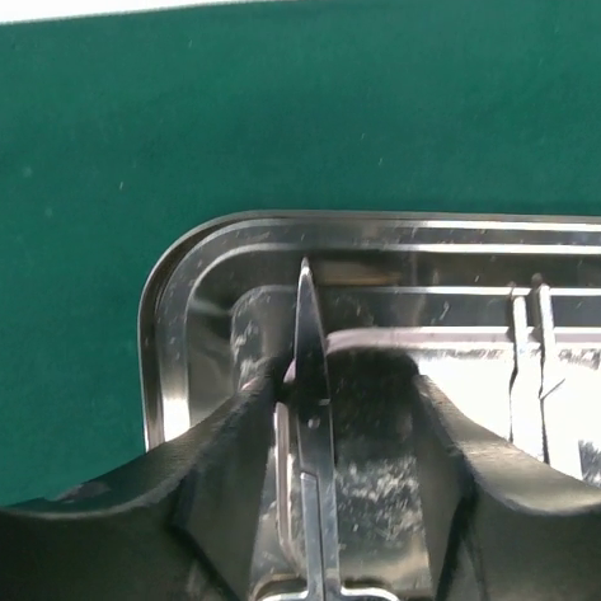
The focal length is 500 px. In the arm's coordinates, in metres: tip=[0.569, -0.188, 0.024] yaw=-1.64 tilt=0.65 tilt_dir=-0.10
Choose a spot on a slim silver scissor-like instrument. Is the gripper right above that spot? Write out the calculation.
Slim silver scissor-like instrument: pixel (308, 361)
Going straight down, the gripper lands at: (343, 381)
Error right in the picture ≈ -0.010 m
Error up in the picture ≈ 0.007 m
Picture right, in the arm's axes = (cos(yaw), sin(yaw)) = (cos(-1.64), sin(-1.64)) = (-0.069, -0.998)
Picture up, in the arm's axes = (-sin(yaw), cos(yaw)) = (0.998, -0.069)
Move = error right × picture right + error up × picture up = -0.010 × (-0.069, -0.998) + 0.007 × (0.998, -0.069) = (0.008, 0.009) m
Goal = tip + move = (0.569, -0.188) + (0.008, 0.009) = (0.577, -0.179) m
Distance to move = √(0.008² + 0.009²) = 0.012 m
Lined up (within 0.02 m)? 0.012 < 0.02, so yes
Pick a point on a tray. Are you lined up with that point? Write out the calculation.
Tray: pixel (165, 322)
Going straight down, the gripper lands at: (343, 381)
Error right in the picture ≈ -0.051 m
Error up in the picture ≈ 0.018 m
Picture right, in the arm's axes = (cos(yaw), sin(yaw)) = (cos(-1.64), sin(-1.64)) = (-0.069, -0.998)
Picture up, in the arm's axes = (-sin(yaw), cos(yaw)) = (0.998, -0.069)
Move = error right × picture right + error up × picture up = -0.051 × (-0.069, -0.998) + 0.018 × (0.998, -0.069) = (0.021, 0.050) m
Goal = tip + move = (0.569, -0.188) + (0.021, 0.050) = (0.590, -0.138) m
Distance to move = √(0.021² + 0.050²) = 0.054 m
Lined up (within 0.02 m)? 0.054 ≥ 0.02, so no
